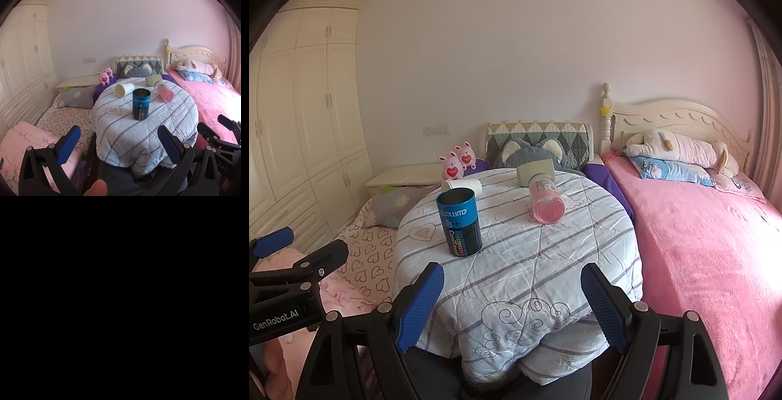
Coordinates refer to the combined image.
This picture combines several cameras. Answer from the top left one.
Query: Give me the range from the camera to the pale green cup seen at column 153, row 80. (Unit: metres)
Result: 0.551
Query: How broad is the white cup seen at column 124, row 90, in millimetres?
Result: 62
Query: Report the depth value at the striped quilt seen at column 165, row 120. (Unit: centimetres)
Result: 32.8
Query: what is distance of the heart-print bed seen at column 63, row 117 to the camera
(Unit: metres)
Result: 1.019
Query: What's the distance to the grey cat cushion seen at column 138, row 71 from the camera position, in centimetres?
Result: 113.1
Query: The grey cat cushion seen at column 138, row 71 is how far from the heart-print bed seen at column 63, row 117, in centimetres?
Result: 112.0
